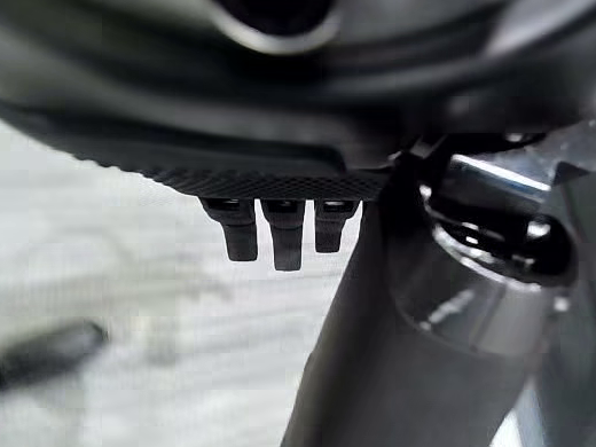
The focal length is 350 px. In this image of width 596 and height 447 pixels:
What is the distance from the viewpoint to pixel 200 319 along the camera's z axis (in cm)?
63.4

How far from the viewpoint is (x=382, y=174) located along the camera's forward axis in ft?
0.253

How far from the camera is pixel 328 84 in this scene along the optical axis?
0.182 feet

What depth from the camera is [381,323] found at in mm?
83

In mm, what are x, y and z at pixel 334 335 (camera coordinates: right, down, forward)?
(11, 33, 102)

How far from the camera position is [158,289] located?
625mm

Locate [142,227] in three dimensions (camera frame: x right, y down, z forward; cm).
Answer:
(-26.1, 0.8, 63.0)

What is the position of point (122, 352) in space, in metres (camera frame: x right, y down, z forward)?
(-0.281, 0.209, 0.591)

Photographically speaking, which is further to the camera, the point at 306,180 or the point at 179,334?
the point at 179,334

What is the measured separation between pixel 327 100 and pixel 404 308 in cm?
4.9

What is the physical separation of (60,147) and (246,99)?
3.7cm

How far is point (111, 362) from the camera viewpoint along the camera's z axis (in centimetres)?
58.5

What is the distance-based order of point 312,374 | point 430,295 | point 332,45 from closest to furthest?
point 332,45, point 430,295, point 312,374

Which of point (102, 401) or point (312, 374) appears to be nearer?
point (312, 374)

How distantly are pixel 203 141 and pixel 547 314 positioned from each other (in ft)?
0.253

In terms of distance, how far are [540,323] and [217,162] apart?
2.97 inches

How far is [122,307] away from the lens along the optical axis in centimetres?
60.7

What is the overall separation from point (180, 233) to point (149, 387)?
0.854 ft

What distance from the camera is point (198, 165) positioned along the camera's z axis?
7.3 centimetres

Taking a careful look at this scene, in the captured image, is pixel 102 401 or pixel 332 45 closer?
pixel 332 45

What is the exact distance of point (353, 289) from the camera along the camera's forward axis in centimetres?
9.4

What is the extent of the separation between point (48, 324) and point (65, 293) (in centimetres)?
5.0

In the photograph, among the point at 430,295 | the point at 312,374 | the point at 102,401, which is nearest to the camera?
the point at 430,295
